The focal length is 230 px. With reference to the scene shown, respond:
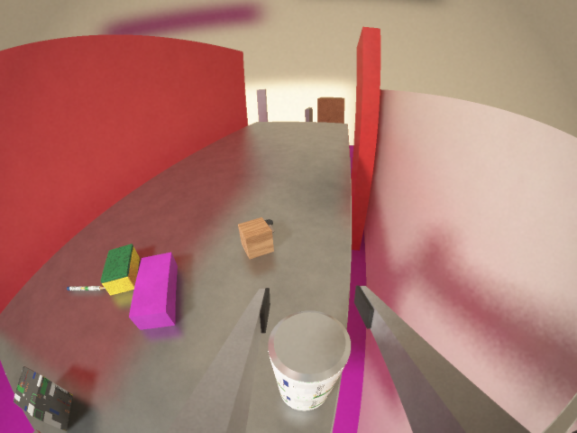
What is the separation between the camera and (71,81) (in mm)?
370

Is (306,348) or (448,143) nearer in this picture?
(306,348)

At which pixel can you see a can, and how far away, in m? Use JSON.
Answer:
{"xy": [307, 357], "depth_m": 0.116}

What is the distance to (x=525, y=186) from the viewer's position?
0.569 ft

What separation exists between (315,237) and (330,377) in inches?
12.88

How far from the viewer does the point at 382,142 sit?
1.274 meters

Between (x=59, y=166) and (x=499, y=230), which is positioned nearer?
(x=499, y=230)

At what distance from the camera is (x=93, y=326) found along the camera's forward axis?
23.8 centimetres

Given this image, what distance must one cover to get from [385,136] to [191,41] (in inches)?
47.63

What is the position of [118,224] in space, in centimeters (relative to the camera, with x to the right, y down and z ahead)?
(-45.9, 2.1, 49.1)

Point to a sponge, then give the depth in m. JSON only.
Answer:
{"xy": [120, 270], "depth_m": 0.301}

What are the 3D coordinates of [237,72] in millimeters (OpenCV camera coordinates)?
(-374, -1056, 1401)

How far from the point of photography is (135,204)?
0.582m

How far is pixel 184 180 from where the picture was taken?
0.706 m

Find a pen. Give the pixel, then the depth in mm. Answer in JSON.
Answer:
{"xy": [86, 288], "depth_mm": 292}

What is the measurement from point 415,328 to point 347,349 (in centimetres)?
52.1

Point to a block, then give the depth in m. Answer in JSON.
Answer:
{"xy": [256, 237], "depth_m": 0.367}

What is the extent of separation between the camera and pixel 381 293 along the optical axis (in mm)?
945

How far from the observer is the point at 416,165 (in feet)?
2.111

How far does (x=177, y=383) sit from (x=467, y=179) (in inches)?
22.16

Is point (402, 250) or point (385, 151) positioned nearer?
point (402, 250)
